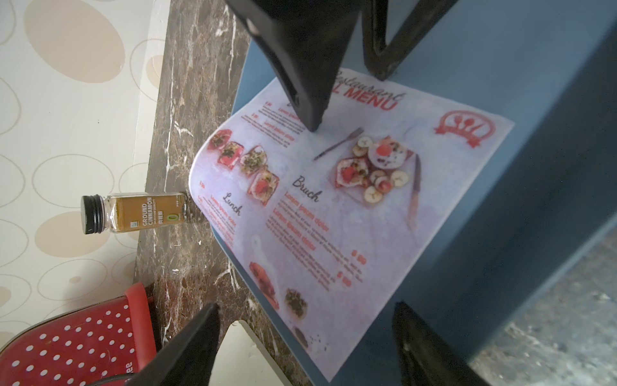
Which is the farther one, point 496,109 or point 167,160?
point 167,160

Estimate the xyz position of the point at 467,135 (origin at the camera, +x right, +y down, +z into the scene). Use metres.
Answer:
(0.069, -0.023, 0.093)

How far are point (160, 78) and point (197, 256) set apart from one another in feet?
0.964

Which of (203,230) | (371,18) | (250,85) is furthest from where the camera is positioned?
(203,230)

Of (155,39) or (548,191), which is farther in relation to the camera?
(155,39)

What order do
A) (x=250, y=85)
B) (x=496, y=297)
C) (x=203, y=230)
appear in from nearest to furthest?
(x=496, y=297) < (x=250, y=85) < (x=203, y=230)

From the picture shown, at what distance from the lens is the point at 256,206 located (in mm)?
112

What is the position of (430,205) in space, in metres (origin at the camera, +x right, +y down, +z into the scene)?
(0.049, 0.005, 0.084)

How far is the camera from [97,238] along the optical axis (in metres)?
0.468

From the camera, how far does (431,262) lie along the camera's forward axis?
0.382ft

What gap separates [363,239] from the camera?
0.087 m

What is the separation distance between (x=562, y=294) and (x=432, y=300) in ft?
0.161

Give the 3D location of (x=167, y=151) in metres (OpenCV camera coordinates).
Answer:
(-0.231, -0.064, 0.360)

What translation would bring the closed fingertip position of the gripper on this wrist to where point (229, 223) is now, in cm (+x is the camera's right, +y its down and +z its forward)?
(-4.2, -3.4, 2.3)

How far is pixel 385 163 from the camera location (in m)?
0.098

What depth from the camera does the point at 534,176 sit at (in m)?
0.091

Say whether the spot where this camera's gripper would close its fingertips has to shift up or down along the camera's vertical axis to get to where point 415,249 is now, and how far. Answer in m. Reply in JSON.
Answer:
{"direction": "up", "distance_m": 0.031}

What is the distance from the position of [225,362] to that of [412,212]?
0.824ft

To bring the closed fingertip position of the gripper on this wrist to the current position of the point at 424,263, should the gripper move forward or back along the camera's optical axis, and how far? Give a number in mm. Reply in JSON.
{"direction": "forward", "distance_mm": 23}

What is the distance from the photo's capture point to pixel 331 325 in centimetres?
8.1

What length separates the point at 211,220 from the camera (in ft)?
0.425

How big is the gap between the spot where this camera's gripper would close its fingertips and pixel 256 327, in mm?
155

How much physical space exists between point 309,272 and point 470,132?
8.9 centimetres

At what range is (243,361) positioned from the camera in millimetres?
215

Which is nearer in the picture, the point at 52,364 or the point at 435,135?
the point at 435,135

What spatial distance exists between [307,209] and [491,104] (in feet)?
0.312

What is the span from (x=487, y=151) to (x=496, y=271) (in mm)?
47
